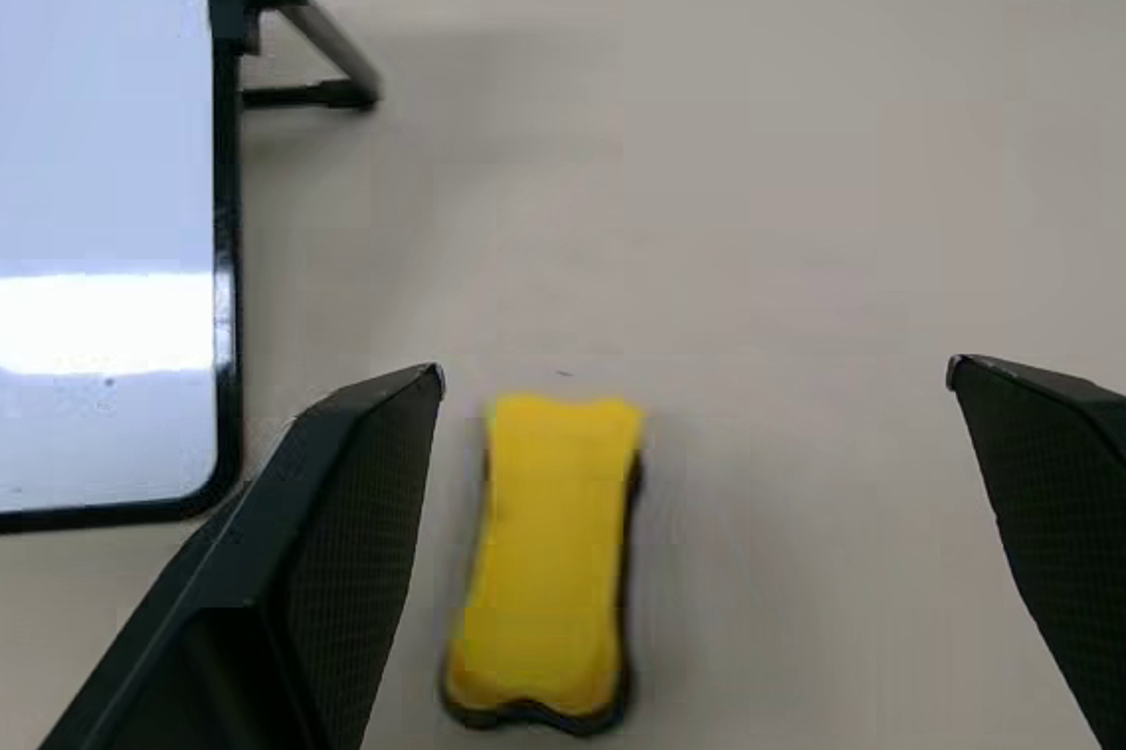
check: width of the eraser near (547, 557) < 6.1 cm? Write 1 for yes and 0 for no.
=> 1
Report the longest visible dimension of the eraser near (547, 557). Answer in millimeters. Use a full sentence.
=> At its longest, the eraser near (547, 557) measures roughly 68 mm.
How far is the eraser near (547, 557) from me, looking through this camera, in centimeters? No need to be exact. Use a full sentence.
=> The z-distance from the camera to the eraser near (547, 557) is 16 cm.
